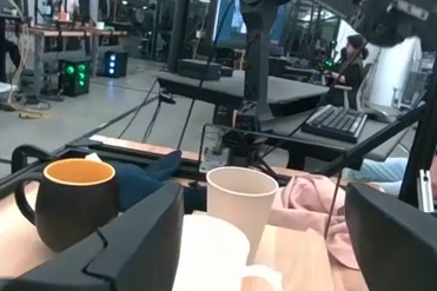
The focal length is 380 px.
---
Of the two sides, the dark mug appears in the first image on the left.
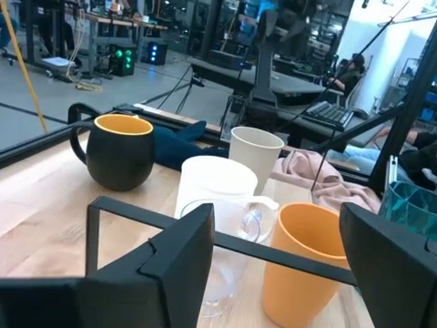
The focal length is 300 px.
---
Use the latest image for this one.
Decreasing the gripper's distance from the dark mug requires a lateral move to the left.
